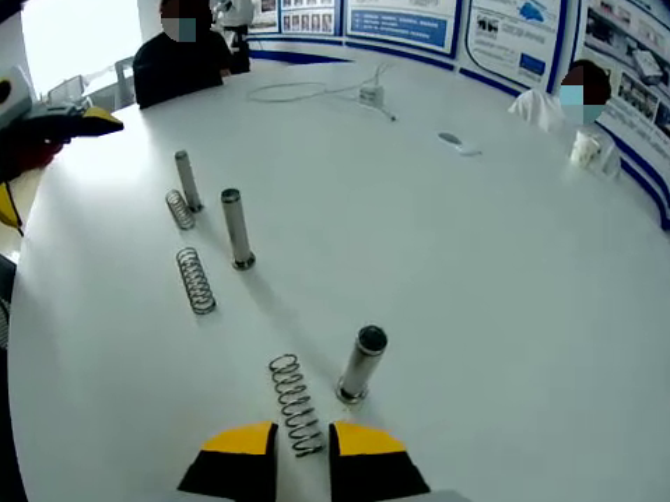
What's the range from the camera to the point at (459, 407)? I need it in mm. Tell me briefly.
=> In camera coordinates, the point at (459, 407) has a depth of 134 millimeters.
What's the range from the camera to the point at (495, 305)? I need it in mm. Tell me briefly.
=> In camera coordinates, the point at (495, 305) has a depth of 188 millimeters.
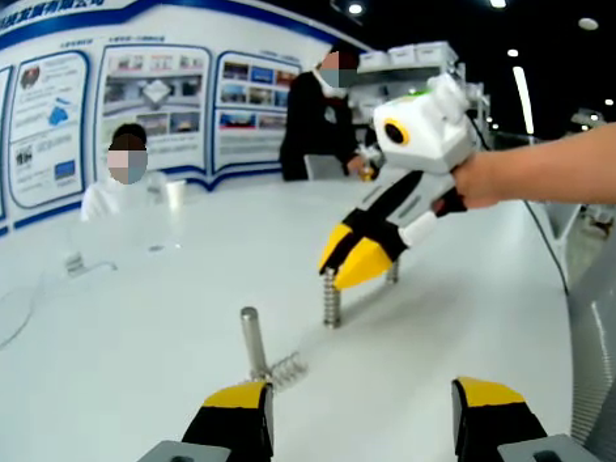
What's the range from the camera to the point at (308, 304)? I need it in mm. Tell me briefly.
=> In camera coordinates, the point at (308, 304) has a depth of 283 millimeters.
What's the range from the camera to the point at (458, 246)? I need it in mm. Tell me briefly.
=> In camera coordinates, the point at (458, 246) has a depth of 446 millimeters.
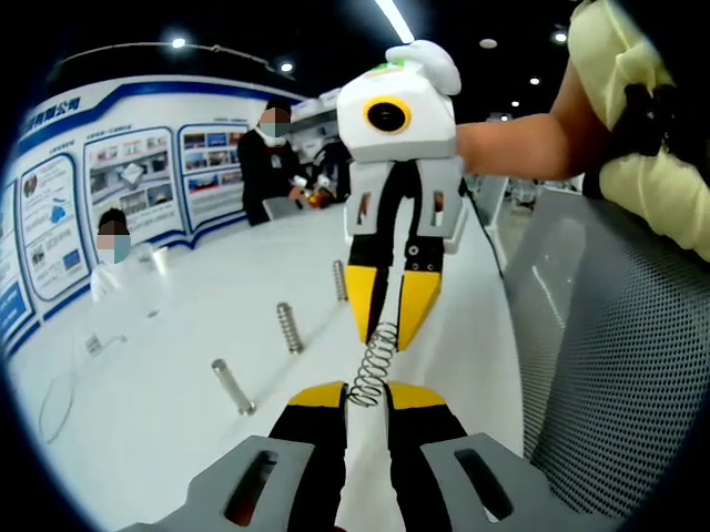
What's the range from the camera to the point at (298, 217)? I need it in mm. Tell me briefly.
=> In camera coordinates, the point at (298, 217) has a depth of 1247 millimeters.
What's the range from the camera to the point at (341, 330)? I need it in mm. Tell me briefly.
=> In camera coordinates, the point at (341, 330) has a depth of 268 millimeters.
